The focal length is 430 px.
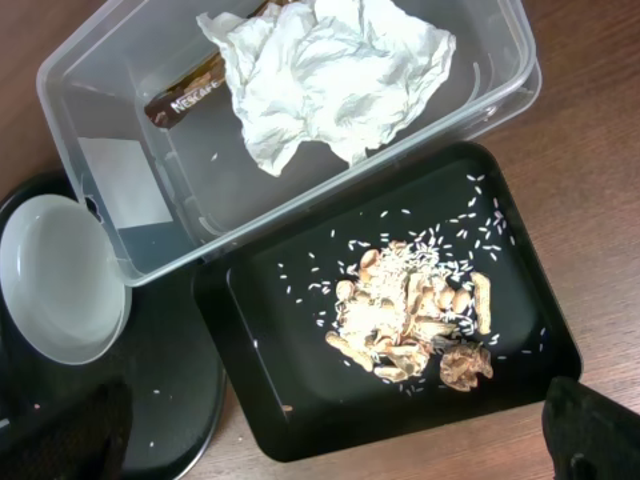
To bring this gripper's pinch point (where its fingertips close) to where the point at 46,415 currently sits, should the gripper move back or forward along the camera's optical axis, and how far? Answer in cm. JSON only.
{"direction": "back", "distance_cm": 2.2}

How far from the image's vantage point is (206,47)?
38.1cm

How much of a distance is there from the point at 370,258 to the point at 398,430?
14.3 cm

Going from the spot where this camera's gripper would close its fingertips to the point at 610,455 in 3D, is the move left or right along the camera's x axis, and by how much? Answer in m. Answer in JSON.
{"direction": "right", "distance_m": 0.046}

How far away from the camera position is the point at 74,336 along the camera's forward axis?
0.50 m

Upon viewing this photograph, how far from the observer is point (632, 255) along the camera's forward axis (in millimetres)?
290

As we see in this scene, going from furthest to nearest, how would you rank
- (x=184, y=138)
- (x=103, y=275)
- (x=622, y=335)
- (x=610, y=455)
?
(x=103, y=275)
(x=184, y=138)
(x=622, y=335)
(x=610, y=455)

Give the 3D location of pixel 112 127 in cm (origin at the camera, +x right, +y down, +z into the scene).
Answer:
(-17.9, -9.8, 38.0)

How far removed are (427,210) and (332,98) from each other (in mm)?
112

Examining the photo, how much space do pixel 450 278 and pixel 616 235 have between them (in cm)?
11.8

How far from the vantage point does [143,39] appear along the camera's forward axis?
0.35 metres

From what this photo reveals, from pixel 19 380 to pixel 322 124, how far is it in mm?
516

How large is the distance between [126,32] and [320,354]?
306 millimetres

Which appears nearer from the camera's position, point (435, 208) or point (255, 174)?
point (435, 208)

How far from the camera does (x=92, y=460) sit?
3.30 inches

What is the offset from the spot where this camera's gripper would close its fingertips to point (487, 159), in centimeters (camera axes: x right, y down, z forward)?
(11.8, -9.3, 21.3)

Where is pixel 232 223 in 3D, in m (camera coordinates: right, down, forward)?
(-0.080, -0.015, 0.401)

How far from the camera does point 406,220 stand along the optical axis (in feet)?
1.13

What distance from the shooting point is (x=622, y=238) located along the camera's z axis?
291mm

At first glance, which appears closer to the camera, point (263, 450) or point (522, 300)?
point (522, 300)

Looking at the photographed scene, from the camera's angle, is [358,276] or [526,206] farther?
[358,276]

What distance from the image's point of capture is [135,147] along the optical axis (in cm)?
39.5

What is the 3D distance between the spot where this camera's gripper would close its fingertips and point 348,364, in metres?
0.30

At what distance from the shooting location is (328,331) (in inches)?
15.07

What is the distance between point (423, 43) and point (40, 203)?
0.42 meters

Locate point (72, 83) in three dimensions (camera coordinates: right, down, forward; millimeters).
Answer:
(-199, -126, 352)

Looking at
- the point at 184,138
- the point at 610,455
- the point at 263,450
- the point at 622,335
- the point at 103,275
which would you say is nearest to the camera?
the point at 610,455
